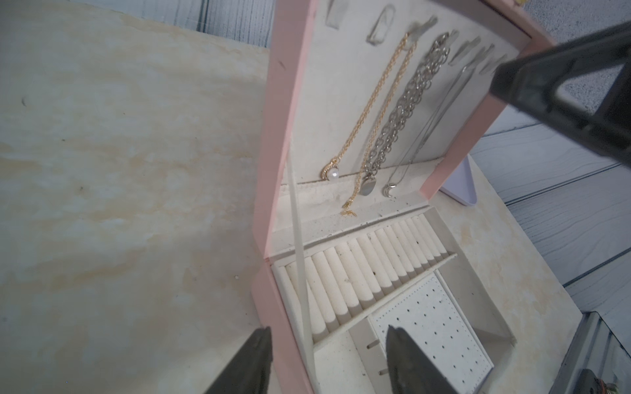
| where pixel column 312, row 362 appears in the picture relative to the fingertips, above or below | Below. |
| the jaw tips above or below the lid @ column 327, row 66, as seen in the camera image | Below. |
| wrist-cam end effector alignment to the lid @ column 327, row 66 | Right: 2 millimeters, up: 97 millimeters. |
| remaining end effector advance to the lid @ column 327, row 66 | 62 millimeters. |
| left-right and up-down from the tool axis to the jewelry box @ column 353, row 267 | Right: 29 millimeters, down: 49 millimeters. |
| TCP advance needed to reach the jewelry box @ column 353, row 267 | 96 millimeters. |
